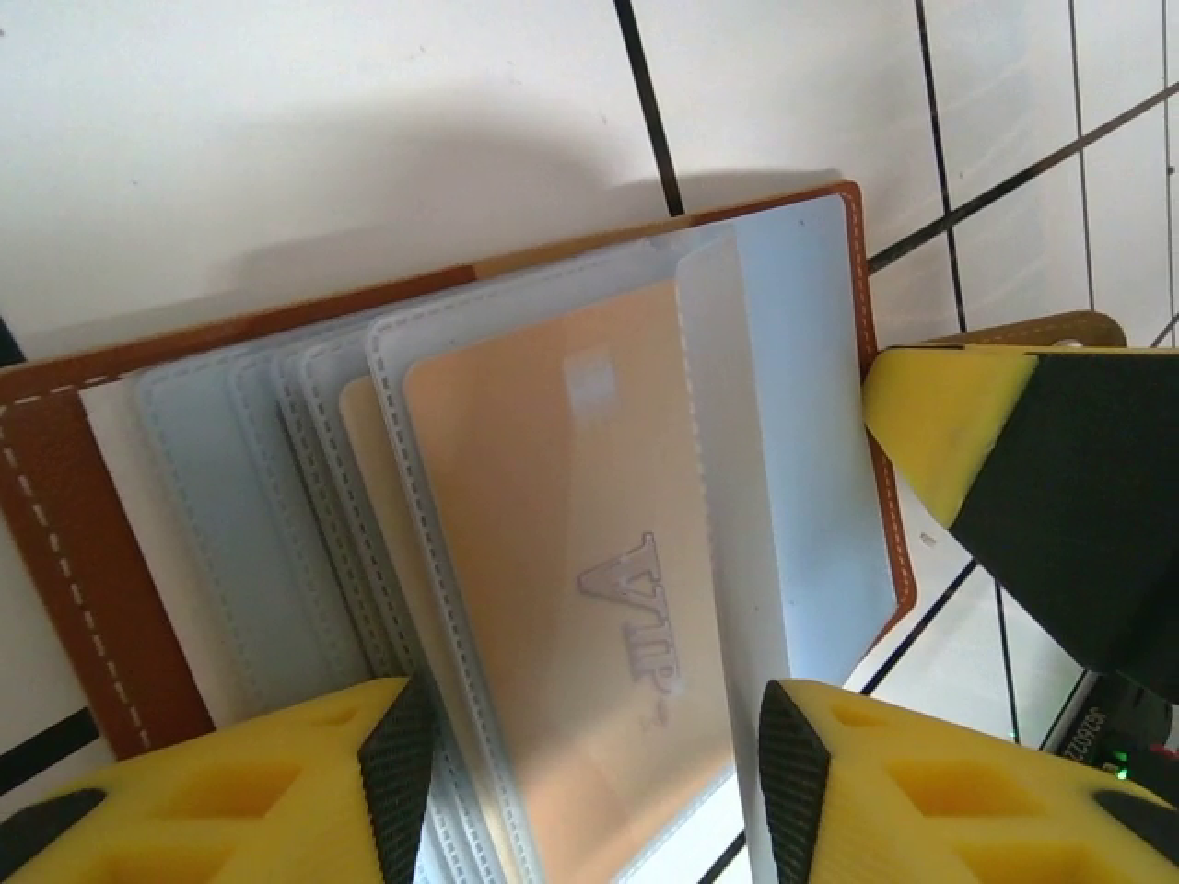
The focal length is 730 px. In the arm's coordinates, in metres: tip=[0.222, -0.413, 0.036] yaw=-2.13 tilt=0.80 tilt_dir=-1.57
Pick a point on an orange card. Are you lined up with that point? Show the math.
Orange card: at (555, 627)
Going straight down, the gripper lands at: (576, 701)
Gap right in the picture ≈ -0.003 m
Gap up in the picture ≈ 0.011 m
Picture right, in the arm's axes = (cos(yaw), sin(yaw)) = (cos(-2.13), sin(-2.13)) = (-0.531, -0.848)
Picture up, in the arm's axes = (-sin(yaw), cos(yaw)) = (0.848, -0.531)
Move = gap right × picture right + gap up × picture up = -0.003 × (-0.531, -0.848) + 0.011 × (0.848, -0.531) = (0.011, -0.003) m
Target = tip + move = (0.222, -0.413) + (0.011, -0.003) = (0.233, -0.416) m
Distance to move = √(0.011² + (-0.003)²) = 0.011 m
Lined up (within 0.02 m)? 0.011 < 0.02, so yes
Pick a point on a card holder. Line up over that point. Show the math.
Card holder: at (74, 535)
Going straight down, the gripper lands at: (576, 701)
Gap right in the picture ≈ -0.052 m
Gap up in the picture ≈ 0.026 m
Picture right, in the arm's axes = (cos(yaw), sin(yaw)) = (cos(-2.13), sin(-2.13)) = (-0.531, -0.848)
Picture up, in the arm's axes = (-sin(yaw), cos(yaw)) = (0.848, -0.531)
Move = gap right × picture right + gap up × picture up = -0.052 × (-0.531, -0.848) + 0.026 × (0.848, -0.531) = (0.050, 0.030) m
Target = tip + move = (0.222, -0.413) + (0.050, 0.030) = (0.272, -0.383) m
Distance to move = √(0.050² + 0.030²) = 0.058 m
Lined up already (within 0.02 m)? 0.058 ≥ 0.02, so no
